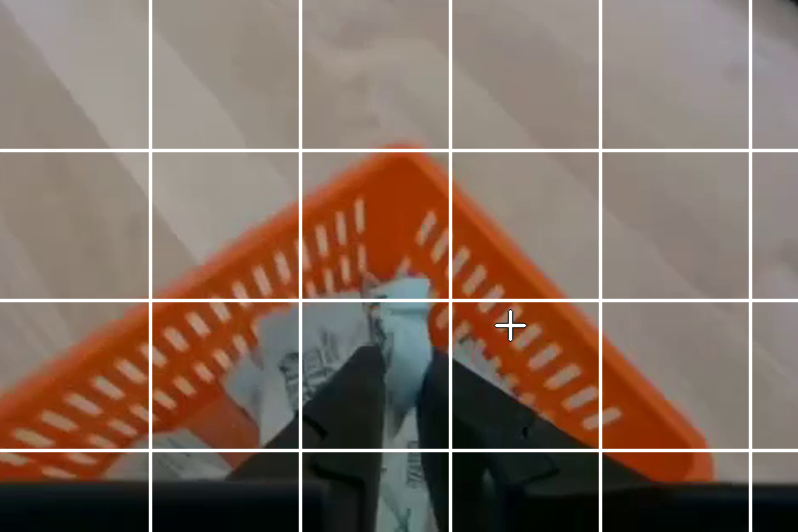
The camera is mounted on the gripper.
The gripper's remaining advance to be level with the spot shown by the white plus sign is 41 mm.
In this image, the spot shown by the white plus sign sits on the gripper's right.
